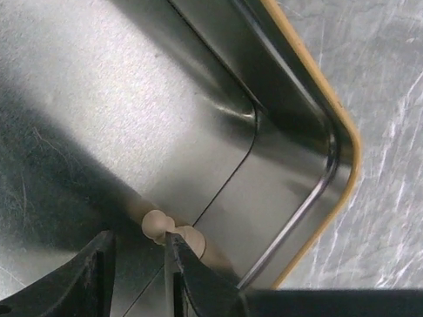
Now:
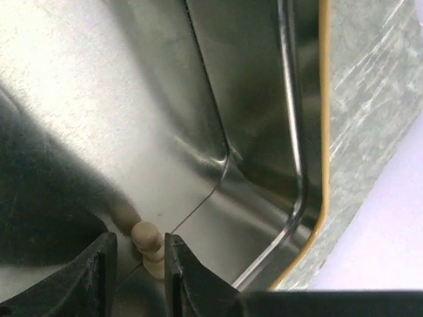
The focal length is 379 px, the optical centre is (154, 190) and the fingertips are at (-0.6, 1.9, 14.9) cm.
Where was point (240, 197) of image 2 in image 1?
[276, 150]
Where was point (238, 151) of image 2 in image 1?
[260, 102]
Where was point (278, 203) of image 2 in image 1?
[315, 146]
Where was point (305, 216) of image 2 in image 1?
[345, 154]
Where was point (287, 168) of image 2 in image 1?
[306, 110]
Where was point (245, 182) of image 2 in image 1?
[278, 132]
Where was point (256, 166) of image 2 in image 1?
[280, 114]
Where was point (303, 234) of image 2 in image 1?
[344, 178]
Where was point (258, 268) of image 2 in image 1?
[297, 224]
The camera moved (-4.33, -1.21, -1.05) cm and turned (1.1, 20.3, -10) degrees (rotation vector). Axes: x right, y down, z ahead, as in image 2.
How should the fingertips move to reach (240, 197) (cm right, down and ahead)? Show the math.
Same point in image 1: (276, 150)
Lens distortion: small
Corrected for the turn = (276, 150) rotated by (-1.1, -20.3, 10) degrees = (142, 168)
Parallax in x = 142 − 240 = -98 px
Pixels from centre = 142 − 154 = -12 px
Depth = (focal length × move right − pixels from centre × move ahead) / parallax = (379 × (-4.33) − (-12) × (-1.05)) / (-98) = (-1641.07 − 12.6) / (-98) = -1653.67 / (-98) = 16.9 cm
Right of the camera = (x − centre x) × depth / focal length = (240 − 154) × 16.9 / 379 = 3.8 cm
Down from the camera = (y − centre y) × depth / focal length = (197 − 190) × 16.9 / 379 = 0.3 cm
From the fingertips = (right, down, depth) − fingertips = (3.8, 0.3, 16.9) − (-0.6, 1.9, 14.9) = (4.4, -1.6, 2.0) cm
Between the fingers? no
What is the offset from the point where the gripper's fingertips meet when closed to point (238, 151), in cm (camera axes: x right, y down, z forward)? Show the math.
Same point in image 1: (260, 102)
Lens distortion: small
Corrected for the turn = (260, 102) rotated by (-1.1, -20.3, 10) degrees = (136, 120)
Parallax in x = 136 − 238 = -102 px
Pixels from centre = 136 − 154 = -18 px
Depth = (focal length × move right − pixels from centre × move ahead) / parallax = (379 × (-4.33) − (-18) × (-1.05)) / (-102) = (-1641.07 − 18.9) / (-102) = -1659.97 / (-102) = 16.3 cm
Right of the camera = (x − centre x) × depth / focal length = (238 − 154) × 16.3 / 379 = 3.6 cm
Down from the camera = (y − centre y) × depth / focal length = (151 − 190) × 16.3 / 379 = -1.7 cm
From the fingertips = (right, down, depth) − fingertips = (3.6, -1.7, 16.3) − (-0.6, 1.9, 14.9) = (4.2, -3.6, 1.4) cm
Between the fingers? no
